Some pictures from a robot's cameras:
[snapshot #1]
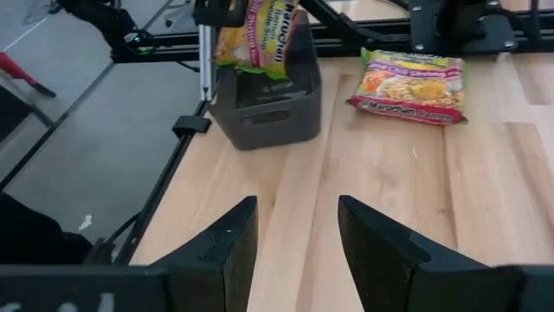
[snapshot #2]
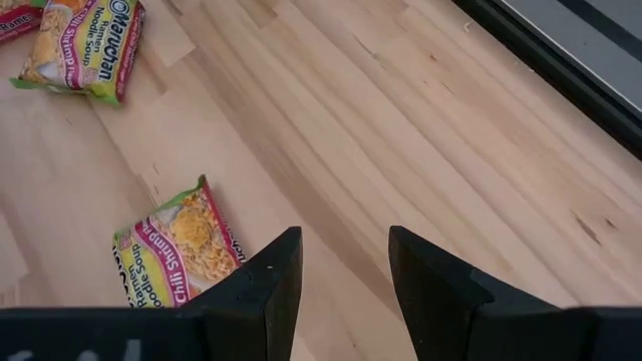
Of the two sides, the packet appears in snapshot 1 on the right.
